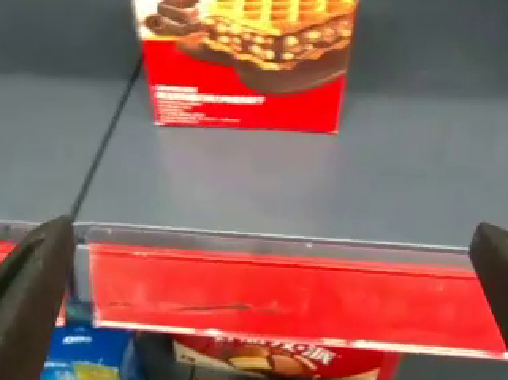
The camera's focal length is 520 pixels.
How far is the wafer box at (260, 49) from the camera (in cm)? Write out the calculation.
Physical size ≈ 10.6 cm
Endpoints: (141, 49), (350, 49)
Size in pixels = 350 - 141 = 209 px
Depth = focal length × physical size / size in pixels = 520 × 10.6 / 209 = 26.4 cm
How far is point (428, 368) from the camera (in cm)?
63.1
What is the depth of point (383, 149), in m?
0.275
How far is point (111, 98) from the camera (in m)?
0.305
